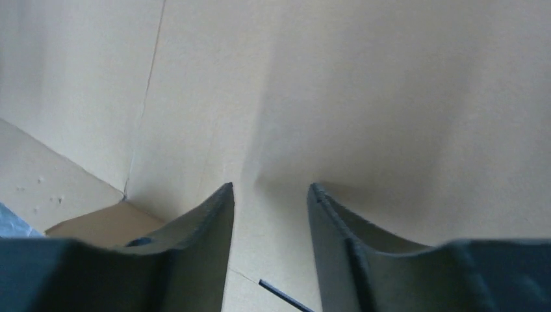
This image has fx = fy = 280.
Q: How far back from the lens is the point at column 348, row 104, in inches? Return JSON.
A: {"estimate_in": 5.5}
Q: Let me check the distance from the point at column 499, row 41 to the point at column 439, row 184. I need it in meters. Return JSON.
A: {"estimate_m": 0.063}
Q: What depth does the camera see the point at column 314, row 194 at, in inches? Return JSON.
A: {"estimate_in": 5.2}
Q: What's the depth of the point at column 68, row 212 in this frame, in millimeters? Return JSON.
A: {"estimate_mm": 242}
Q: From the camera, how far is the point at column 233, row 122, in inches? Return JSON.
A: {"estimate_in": 6.5}
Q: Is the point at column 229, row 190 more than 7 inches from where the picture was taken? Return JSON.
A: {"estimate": false}
